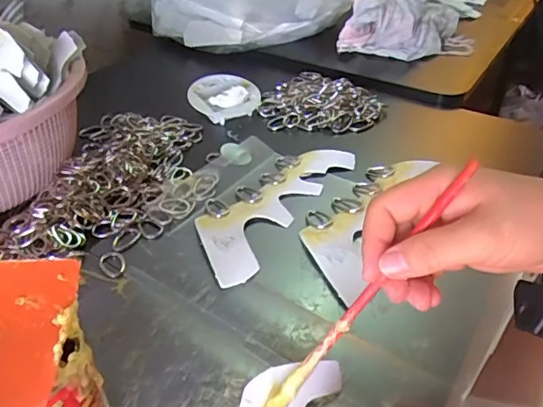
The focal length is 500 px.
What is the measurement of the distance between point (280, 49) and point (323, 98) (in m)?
0.18

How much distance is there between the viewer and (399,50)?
724 millimetres

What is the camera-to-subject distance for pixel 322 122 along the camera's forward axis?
23.56 inches

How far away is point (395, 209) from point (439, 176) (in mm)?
29

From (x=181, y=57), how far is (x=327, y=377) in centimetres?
62.0

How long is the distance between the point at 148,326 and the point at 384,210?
19.6 centimetres

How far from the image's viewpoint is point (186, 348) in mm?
349

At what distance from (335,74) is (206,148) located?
0.23m

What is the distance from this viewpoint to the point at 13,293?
0.29 m

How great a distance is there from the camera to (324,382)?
1.044 feet

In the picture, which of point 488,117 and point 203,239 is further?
point 488,117

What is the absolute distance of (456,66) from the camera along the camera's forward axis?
2.446ft

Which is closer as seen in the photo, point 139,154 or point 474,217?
point 474,217

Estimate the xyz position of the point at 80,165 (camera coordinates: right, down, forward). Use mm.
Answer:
(-183, -37, 482)

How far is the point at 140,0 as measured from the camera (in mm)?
906

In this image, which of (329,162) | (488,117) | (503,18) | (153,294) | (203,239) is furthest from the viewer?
(503,18)

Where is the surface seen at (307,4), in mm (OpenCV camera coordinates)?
(48, -271, 685)

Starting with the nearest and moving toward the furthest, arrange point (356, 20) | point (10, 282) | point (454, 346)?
1. point (10, 282)
2. point (454, 346)
3. point (356, 20)

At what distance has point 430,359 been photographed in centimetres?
34.1

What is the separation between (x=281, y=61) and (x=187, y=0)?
16.6cm

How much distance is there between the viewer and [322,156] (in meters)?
0.53

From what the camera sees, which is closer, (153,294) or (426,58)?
(153,294)

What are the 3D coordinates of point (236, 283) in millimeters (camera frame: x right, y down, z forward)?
(-27, 63, 396)
